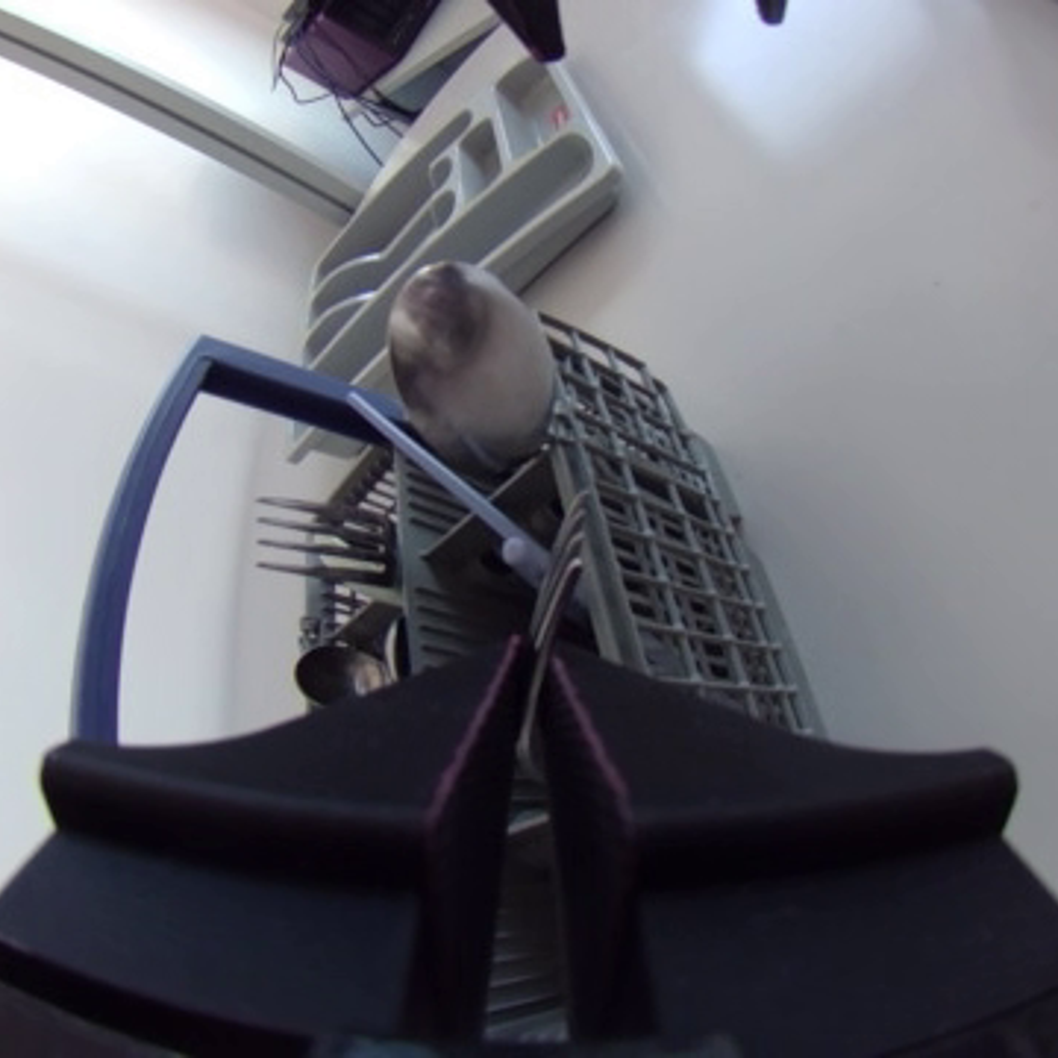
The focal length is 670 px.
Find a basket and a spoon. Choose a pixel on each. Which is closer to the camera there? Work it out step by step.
Basket: at (709, 559), depth ≈ 19.9 cm
Spoon: at (471, 354), depth ≈ 14.0 cm
Depths: 14.0 < 19.9
Closer: spoon
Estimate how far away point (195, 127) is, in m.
0.744
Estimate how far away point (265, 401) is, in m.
0.220
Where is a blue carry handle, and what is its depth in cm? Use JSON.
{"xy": [130, 559], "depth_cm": 14.1}
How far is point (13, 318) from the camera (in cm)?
65.7
